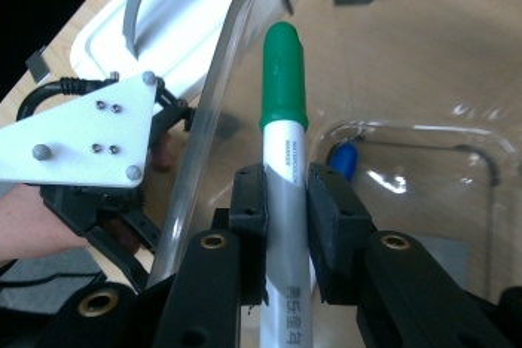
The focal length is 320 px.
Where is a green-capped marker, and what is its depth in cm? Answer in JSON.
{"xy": [281, 112], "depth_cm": 11.3}
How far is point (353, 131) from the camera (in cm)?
23.4
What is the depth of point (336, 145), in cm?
23.5
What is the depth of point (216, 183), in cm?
26.0
